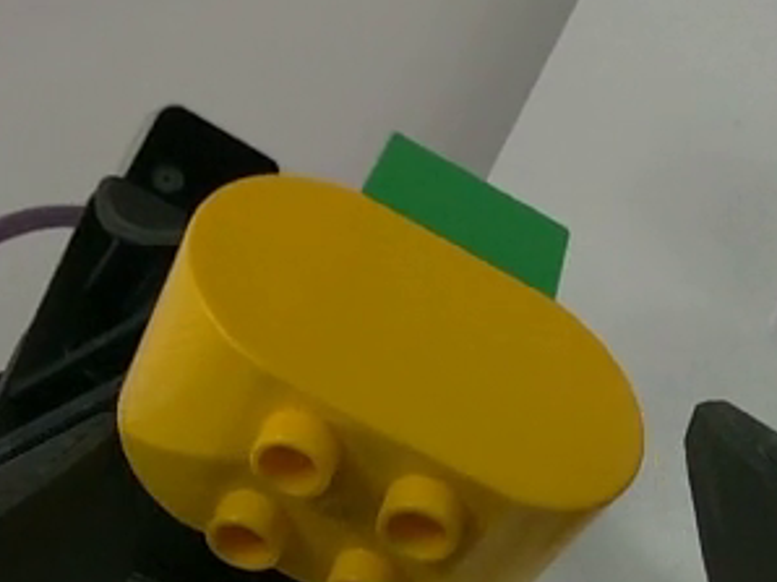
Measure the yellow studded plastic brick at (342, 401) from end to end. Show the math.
True size ≈ 5.1 cm
Opposite edges: (157, 309), (586, 523)
Size in the image = √((586 − 157)² + (523 − 309)²) = 479 px
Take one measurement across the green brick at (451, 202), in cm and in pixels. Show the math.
True size ≈ 3.0 cm
Opposite edges: (379, 162), (561, 263)
Size in the image = √((561 − 379)² + (263 − 162)²) = 208 px
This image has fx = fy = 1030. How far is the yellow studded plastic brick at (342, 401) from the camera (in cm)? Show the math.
Depth = focal length × true size / size in the image = 1030 × 5.1 / 479 = 11.0 cm
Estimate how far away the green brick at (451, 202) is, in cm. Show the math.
Depth = focal length × true size / size in the image = 1030 × 3.0 / 208 = 14.9 cm
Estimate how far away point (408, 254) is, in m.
0.128
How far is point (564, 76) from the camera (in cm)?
67.0
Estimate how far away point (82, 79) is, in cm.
66.7
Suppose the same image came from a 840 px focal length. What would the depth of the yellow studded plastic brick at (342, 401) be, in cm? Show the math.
Depth = focal length × true size / size in the image = 840 × 5.1 / 479 = 8.9 cm
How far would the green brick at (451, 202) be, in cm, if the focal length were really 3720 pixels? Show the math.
Depth = focal length × true size / size in the image = 3720 × 3.0 / 208 = 53.7 cm
